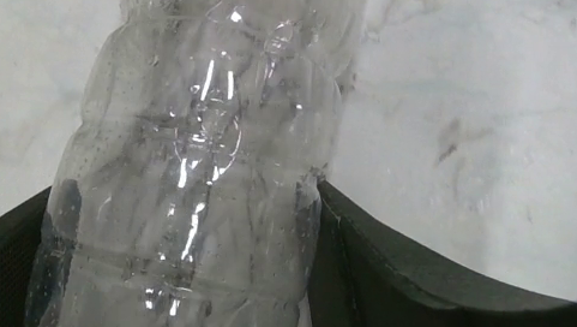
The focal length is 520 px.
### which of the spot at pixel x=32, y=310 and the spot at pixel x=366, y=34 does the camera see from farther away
The spot at pixel x=366, y=34.

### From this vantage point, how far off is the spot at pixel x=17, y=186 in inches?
6.1in.

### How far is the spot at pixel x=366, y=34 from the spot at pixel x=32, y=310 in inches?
5.0in.

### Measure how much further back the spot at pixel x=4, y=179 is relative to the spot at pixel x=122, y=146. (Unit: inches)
2.2in.

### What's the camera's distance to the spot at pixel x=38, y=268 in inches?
4.0in.

